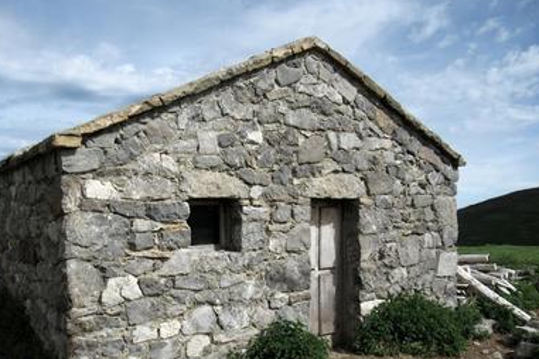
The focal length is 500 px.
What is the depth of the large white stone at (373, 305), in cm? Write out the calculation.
Opposite edges: (360, 311), (384, 300)
Physical size ≈ 38.9 cm
Size in the image = sqrt((384 - 360)^2 + (311 - 300)^2) = 26 px
Depth = focal length * physical size / size in the image = 500 * 38.9 / 26 = 748.1 cm
